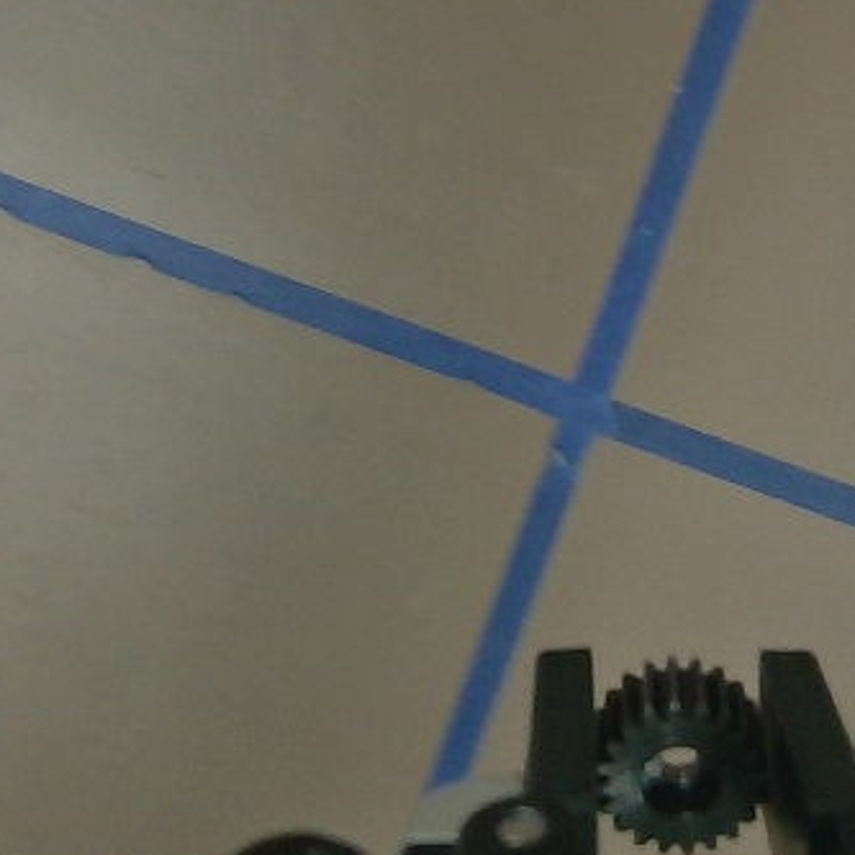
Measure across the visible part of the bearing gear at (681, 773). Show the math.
Actual size ≈ 2.1 cm
Opposite edges: (681, 668), (681, 848)
Size in the image = 848 - 668 = 180 px
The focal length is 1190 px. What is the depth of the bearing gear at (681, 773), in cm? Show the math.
Depth = focal length · actual size / size in the image = 1190 · 2.1 / 180 = 13.9 cm
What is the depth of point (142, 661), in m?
0.319
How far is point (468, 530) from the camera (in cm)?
30.6
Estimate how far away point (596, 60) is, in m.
0.279
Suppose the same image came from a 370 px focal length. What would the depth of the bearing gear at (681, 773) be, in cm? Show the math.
Depth = focal length · actual size / size in the image = 370 · 2.1 / 180 = 4.3 cm
